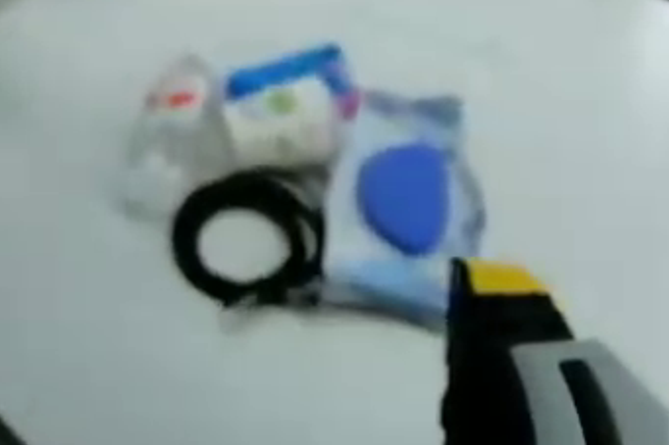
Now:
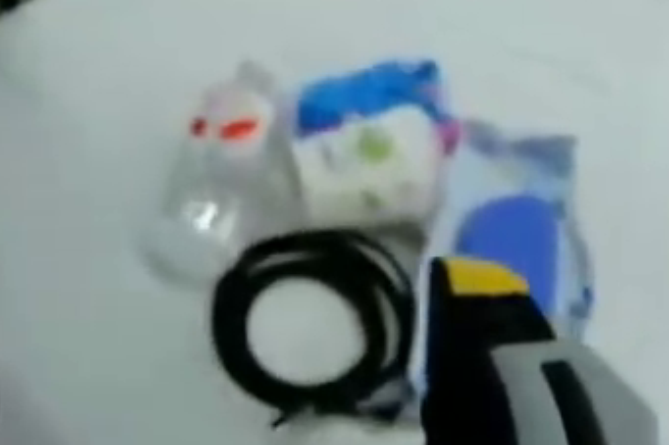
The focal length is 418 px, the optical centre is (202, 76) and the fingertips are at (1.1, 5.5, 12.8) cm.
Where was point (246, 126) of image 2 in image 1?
[187, 98]
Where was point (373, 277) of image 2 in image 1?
[294, 207]
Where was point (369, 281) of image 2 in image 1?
[292, 210]
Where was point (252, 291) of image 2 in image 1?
[200, 219]
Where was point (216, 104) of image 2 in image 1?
[166, 84]
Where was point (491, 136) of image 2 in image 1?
[390, 99]
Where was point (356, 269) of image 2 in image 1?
[281, 202]
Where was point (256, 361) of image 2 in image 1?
[206, 269]
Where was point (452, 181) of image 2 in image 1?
[353, 134]
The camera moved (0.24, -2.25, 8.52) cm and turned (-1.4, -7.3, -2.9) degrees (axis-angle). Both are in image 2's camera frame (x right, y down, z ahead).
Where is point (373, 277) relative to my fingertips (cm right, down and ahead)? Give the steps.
Match in image 1: (294, 207)
Lens distortion: too large to triangulate
Depth by eye ≈ 20.1 cm
Right of the camera ≈ 9.6 cm
Down from the camera ≈ 11.3 cm
From the fingertips = (right, down, depth) - fingertips = (9.6, 11.3, 20.1) - (1.1, 5.5, 12.8) = (8.5, 5.8, 7.3) cm
Between the fingers? no
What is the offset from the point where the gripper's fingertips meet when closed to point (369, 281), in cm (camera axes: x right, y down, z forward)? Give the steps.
Match in image 1: (292, 210)
Lens distortion: too large to triangulate
Depth by eye ≈ 20.1 cm
Right of the camera ≈ 9.4 cm
Down from the camera ≈ 11.5 cm
From the fingertips = (right, down, depth) - fingertips = (9.4, 11.5, 20.1) - (1.1, 5.5, 12.8) = (8.3, 6.0, 7.3) cm
Between the fingers? no
